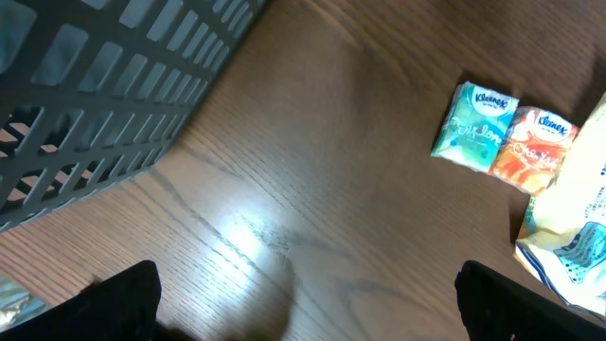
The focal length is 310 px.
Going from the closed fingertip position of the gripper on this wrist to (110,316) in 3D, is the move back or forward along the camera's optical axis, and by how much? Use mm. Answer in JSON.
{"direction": "back", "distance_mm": 22}

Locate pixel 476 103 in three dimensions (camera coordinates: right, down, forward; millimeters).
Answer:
(159, -63, 283)

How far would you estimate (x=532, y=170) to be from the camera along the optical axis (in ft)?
0.932

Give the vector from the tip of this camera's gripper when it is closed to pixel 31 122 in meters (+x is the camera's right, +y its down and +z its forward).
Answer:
(-0.125, -0.056, 0.045)

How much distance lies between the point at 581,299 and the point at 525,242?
0.068m

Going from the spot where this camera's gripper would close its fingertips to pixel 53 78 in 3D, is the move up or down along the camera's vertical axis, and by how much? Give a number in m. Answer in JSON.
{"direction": "up", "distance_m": 0.072}

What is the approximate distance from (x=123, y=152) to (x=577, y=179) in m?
0.389

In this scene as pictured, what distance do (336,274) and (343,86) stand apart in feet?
0.659

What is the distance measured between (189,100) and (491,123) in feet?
0.926

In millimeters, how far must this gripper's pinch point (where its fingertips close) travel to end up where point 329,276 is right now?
257

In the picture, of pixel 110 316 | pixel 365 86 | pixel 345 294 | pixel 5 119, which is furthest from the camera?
pixel 345 294

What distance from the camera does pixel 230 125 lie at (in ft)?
1.075

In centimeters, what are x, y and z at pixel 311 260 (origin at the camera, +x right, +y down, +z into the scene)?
(0.7, 9.8, 33.7)

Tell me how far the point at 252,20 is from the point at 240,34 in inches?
0.84

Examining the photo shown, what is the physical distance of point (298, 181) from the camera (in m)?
0.329

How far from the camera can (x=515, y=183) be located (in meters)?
0.287

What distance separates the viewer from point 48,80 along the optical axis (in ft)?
0.409

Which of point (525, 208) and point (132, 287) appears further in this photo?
point (525, 208)

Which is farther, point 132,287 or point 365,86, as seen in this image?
point 365,86

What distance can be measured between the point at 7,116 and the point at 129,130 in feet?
0.327

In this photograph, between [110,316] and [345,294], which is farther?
[345,294]

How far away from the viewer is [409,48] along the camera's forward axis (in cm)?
30.9

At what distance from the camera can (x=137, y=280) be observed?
8.5cm

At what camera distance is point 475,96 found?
11.14 inches

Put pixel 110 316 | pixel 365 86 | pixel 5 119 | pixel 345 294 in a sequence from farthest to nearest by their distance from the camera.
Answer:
pixel 345 294
pixel 365 86
pixel 5 119
pixel 110 316

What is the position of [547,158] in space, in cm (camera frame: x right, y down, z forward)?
(22.5, -1.2, 28.2)

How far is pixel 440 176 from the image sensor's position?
0.320 meters
